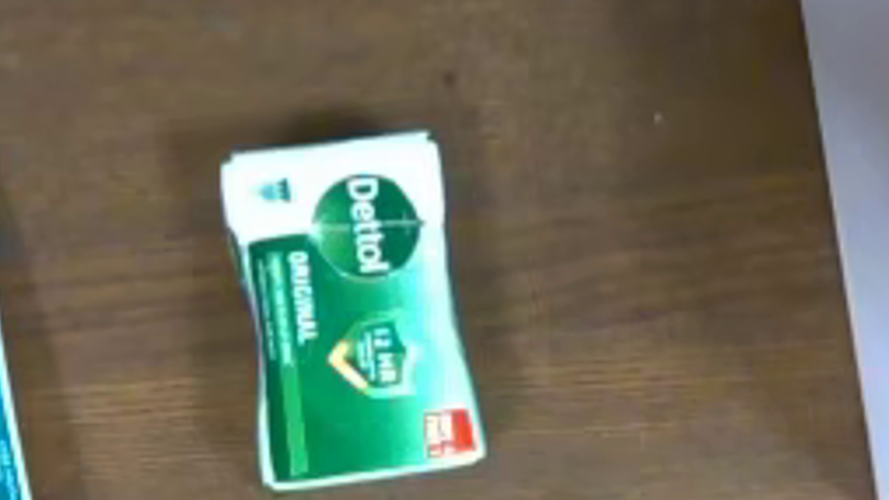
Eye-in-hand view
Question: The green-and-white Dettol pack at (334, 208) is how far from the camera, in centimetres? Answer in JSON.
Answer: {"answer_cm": 28.6}

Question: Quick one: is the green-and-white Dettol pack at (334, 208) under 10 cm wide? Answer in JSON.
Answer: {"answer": true}

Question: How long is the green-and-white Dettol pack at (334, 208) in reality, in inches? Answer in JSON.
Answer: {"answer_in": 3.3}

